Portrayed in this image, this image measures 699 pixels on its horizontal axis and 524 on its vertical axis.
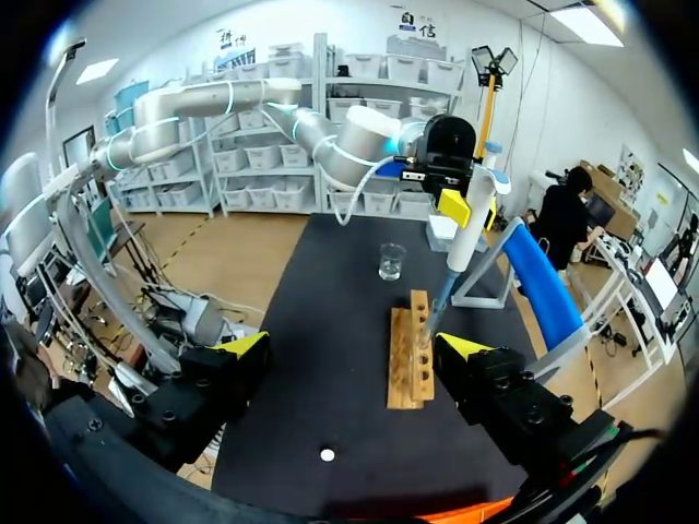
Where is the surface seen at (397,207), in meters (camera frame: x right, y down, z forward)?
(0.421, -0.462, 2.212)

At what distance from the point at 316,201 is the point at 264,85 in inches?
68.70

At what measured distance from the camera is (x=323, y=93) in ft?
4.96

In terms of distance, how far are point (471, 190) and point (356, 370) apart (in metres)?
0.39

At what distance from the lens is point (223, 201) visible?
2239 mm

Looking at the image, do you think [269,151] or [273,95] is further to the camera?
[269,151]

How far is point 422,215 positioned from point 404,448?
211.1cm

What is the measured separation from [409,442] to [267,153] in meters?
2.21

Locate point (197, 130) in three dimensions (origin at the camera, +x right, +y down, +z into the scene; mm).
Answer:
(-1684, -1335, 1777)

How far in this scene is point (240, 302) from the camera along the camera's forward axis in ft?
4.82

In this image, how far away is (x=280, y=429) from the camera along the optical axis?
0.32 metres

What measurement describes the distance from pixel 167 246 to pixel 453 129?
2763 mm

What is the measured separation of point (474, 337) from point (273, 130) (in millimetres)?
2080

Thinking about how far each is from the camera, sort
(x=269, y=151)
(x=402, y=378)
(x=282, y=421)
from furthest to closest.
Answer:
(x=269, y=151)
(x=402, y=378)
(x=282, y=421)

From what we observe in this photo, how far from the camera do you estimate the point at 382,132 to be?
0.37 m

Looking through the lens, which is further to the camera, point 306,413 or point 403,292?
point 403,292

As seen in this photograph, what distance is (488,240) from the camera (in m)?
2.14

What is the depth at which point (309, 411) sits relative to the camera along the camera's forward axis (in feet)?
1.16

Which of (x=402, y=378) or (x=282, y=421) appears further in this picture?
(x=402, y=378)

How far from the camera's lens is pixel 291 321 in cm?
51.4

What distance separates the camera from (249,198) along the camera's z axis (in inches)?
85.84

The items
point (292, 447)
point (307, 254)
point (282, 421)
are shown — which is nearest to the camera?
point (292, 447)

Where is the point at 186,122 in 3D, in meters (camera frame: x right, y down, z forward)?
(-1.765, -1.389, 1.637)
